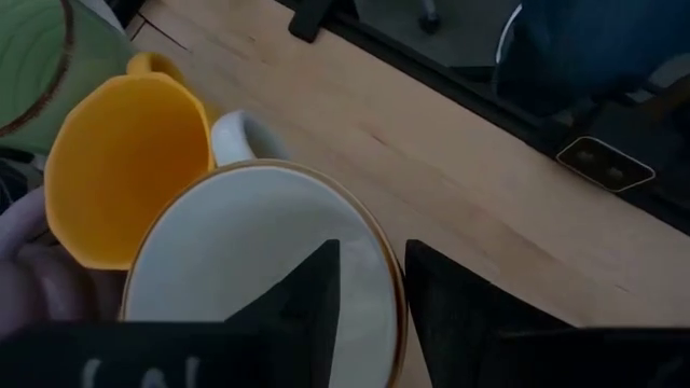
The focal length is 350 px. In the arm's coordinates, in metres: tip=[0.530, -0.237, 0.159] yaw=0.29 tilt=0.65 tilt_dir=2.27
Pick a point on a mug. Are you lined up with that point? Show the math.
Mug: pixel (250, 243)
Where the gripper would land if it went straight down: (379, 258)
Offset right in the image ~ -0.048 m
Offset up in the image ~ 0.007 m
Image right, in the arm's axes = (cos(yaw), sin(yaw)) = (cos(0.29), sin(0.29)) = (0.958, 0.286)
Image up, in the arm's axes = (-sin(yaw), cos(yaw)) = (-0.286, 0.958)
Move = offset right * image right + offset up * image up = -0.048 * (0.958, 0.286) + 0.007 * (-0.286, 0.958) = (-0.048, -0.007) m
New position = tip + move = (0.530, -0.237) + (-0.048, -0.007) = (0.482, -0.244) m
Distance to move = sqrt((-0.048)**2 + (-0.007)**2) = 0.049 m
Lined up (within 0.02 m)? 0.049 >= 0.02, so no
